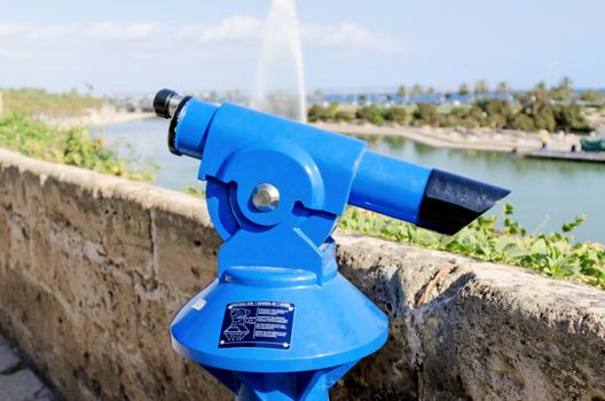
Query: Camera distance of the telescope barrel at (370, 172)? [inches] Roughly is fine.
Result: roughly 77 inches
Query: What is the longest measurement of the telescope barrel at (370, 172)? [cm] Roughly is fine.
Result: roughly 65 centimetres
